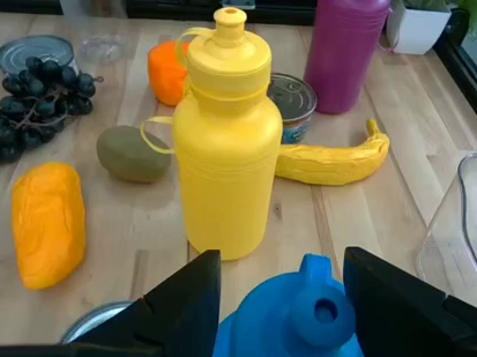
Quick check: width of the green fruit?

Just about 43 mm.

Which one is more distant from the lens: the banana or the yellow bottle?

The banana.

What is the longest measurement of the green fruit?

Probably 65 mm.

